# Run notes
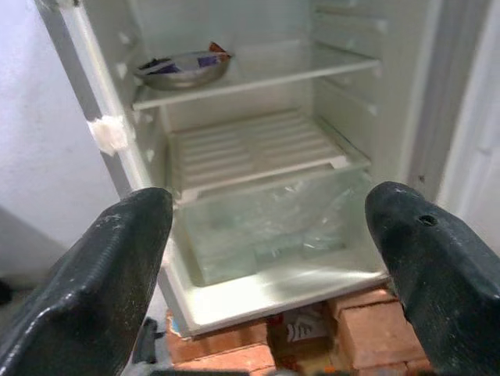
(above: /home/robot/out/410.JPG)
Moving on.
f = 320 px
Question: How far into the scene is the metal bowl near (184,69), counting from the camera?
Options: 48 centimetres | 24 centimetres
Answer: 48 centimetres

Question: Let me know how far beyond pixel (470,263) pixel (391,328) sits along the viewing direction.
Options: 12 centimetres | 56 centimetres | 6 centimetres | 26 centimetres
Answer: 56 centimetres

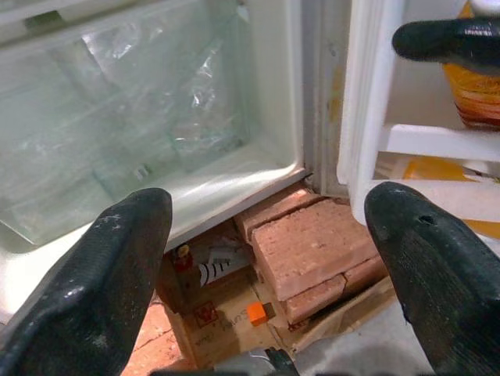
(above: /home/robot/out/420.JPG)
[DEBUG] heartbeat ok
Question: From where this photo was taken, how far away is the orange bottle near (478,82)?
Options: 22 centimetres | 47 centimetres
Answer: 22 centimetres

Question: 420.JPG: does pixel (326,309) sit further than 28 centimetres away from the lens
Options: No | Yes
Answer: Yes

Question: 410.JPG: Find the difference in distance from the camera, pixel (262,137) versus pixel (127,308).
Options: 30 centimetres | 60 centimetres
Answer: 60 centimetres

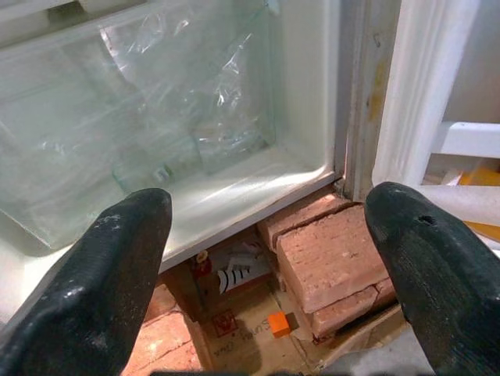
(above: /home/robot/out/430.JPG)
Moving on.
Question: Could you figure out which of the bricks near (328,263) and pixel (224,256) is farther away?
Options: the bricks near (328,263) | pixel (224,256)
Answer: pixel (224,256)

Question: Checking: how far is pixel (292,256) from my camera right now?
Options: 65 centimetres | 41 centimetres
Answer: 41 centimetres

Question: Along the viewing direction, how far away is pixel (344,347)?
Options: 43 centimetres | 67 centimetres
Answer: 43 centimetres

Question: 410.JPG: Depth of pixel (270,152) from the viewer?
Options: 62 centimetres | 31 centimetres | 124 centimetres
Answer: 62 centimetres

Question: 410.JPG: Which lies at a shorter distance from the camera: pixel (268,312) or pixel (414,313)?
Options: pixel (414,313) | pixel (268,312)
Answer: pixel (414,313)

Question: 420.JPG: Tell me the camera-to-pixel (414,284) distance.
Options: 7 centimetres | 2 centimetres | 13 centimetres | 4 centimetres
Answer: 7 centimetres

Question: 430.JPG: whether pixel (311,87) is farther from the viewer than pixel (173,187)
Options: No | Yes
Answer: No

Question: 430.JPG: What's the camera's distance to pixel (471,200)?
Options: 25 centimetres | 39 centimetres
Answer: 25 centimetres

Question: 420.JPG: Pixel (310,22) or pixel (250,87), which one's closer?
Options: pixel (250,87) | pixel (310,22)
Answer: pixel (310,22)

